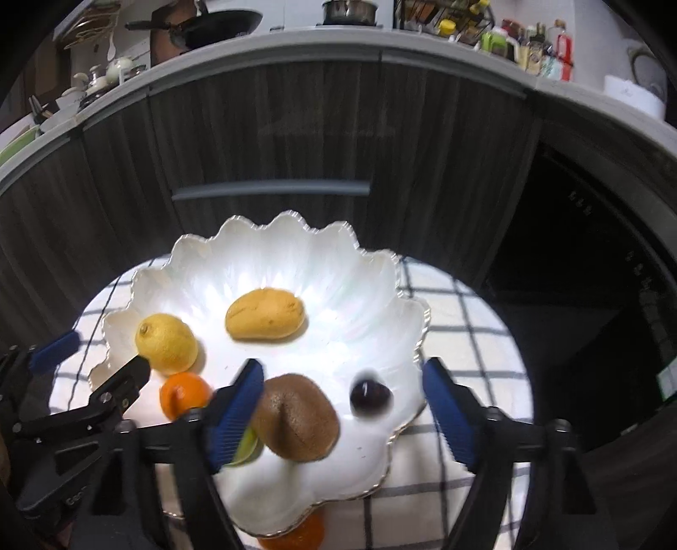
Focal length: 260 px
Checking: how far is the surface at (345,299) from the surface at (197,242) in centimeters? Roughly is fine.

17 centimeters

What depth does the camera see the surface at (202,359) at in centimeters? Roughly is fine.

22 centimeters

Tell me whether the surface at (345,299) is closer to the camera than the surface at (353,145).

yes

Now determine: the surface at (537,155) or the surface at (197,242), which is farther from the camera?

the surface at (537,155)

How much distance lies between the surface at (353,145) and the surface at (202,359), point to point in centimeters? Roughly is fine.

54 centimeters

